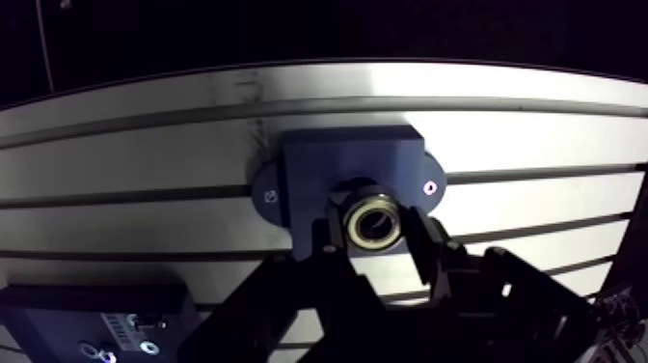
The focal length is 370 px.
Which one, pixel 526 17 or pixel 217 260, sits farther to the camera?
pixel 217 260

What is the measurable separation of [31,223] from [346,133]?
0.822ft

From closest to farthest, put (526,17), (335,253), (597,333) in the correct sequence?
(597,333), (335,253), (526,17)

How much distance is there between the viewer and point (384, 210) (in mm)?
175

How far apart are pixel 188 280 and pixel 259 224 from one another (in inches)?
3.02

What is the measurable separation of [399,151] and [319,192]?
1.90 inches

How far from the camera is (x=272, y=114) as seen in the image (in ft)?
0.684

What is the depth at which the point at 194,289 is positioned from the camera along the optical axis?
0.263 metres

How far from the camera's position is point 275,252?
0.826 feet

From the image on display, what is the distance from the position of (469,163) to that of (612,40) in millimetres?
154

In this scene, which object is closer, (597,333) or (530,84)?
(597,333)

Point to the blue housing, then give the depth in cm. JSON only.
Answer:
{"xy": [328, 164], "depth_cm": 19.4}

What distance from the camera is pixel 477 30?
188 mm

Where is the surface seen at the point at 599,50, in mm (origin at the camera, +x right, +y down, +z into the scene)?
(206, -96, 191)

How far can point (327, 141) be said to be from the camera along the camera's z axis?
190 mm

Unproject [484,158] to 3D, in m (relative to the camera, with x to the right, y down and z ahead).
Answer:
(0.114, -0.017, 0.222)

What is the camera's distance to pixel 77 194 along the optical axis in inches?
8.76

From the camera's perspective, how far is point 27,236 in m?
0.237

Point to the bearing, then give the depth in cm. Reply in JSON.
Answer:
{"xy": [374, 222], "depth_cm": 18.3}
